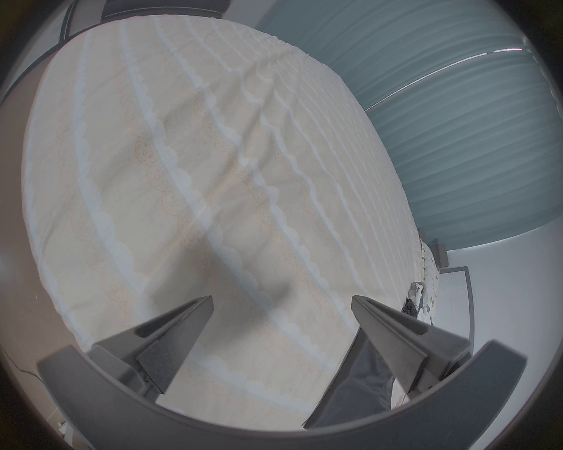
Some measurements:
Tell me how far into the scene the point at <216, 290> sits, measured from the camera. Report lengths in m. Just the number.
0.118

Find the distance between the point at <251, 179> and the camera. Report lengths in m. Just the number.
0.162

how far between the point at <299, 96> and the point at <227, 135>
Report lengths in m. Just the number.
0.256

Work out how far the point at <227, 135> is from the camera's viewpoint. Report lengths in m. Just the number.
0.154

The point at <371, 332> is how far from the camera? Report lengths in m. Just the number.
0.066

Using depth, how far is the point at <371, 332> from the point at <216, 290>? Report lengths in m. Just the number.
0.117

What is the depth value of the point at <299, 96>? Report lengths in m. Just the number.
0.284

From where this photo was taken, how far away is the point at <381, 313>? Report lengths in m. Just the number.
0.062

